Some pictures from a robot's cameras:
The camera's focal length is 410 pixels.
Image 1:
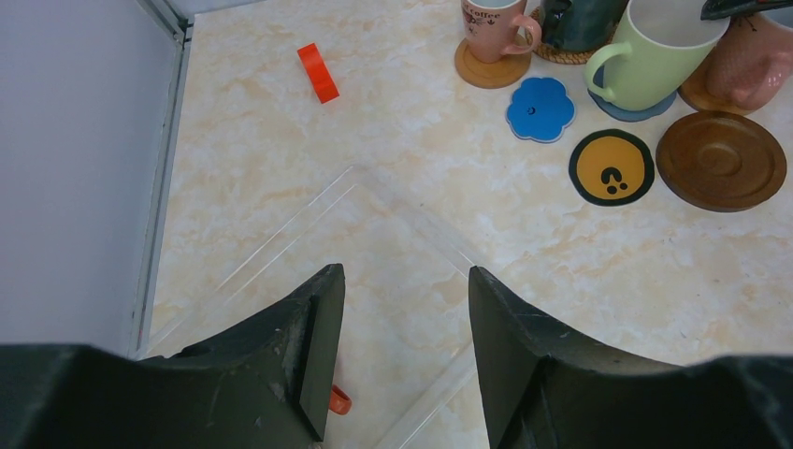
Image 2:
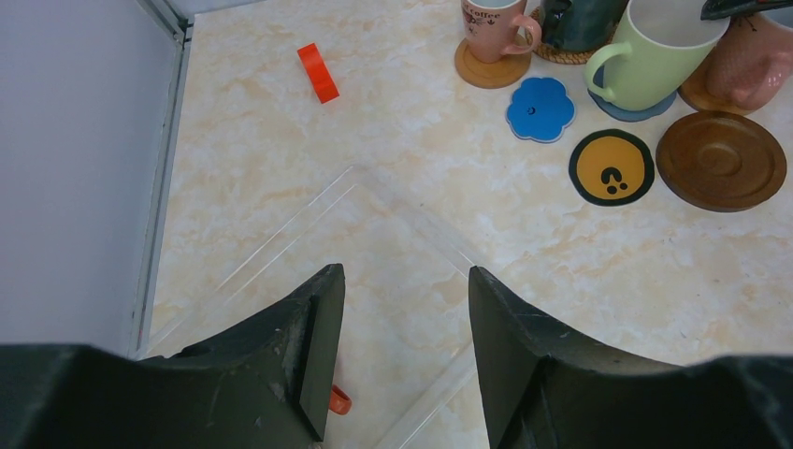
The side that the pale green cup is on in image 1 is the right.
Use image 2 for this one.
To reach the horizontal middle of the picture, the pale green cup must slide left.
